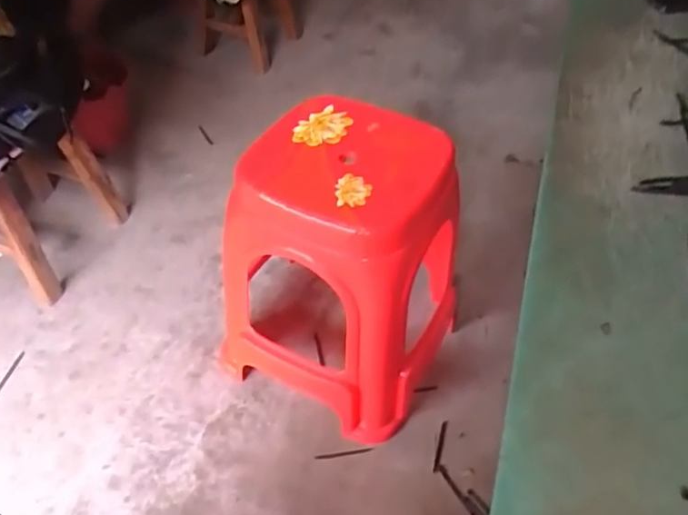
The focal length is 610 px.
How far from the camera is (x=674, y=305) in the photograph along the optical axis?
571 mm

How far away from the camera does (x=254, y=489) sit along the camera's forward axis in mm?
1043

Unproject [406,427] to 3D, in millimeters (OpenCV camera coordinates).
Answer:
(115, 313, 1117)

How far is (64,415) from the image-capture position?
114.9cm

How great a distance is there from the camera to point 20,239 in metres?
1.259

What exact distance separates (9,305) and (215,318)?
0.456m

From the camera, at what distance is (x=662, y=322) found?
55.7 cm

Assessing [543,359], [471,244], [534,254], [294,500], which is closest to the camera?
[543,359]

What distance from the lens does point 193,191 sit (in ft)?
5.107

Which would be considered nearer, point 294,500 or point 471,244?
point 294,500

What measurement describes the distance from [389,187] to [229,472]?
0.584m

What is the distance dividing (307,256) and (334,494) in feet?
1.425

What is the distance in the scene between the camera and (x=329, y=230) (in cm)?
84.2

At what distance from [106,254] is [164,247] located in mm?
132

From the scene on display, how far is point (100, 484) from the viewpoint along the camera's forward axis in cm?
107.2

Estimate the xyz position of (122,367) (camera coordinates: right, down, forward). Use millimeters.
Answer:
(-444, 220, 1213)

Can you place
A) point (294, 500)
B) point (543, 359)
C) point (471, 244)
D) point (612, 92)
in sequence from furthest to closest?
point (471, 244) → point (294, 500) → point (612, 92) → point (543, 359)

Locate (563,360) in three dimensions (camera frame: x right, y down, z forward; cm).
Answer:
(19.1, 9.0, 53.0)

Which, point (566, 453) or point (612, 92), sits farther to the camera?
point (612, 92)

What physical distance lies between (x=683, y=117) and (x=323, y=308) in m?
0.791

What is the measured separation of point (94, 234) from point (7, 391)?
0.449 m

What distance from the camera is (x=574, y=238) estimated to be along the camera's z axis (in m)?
0.606

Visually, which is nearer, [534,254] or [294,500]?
[534,254]
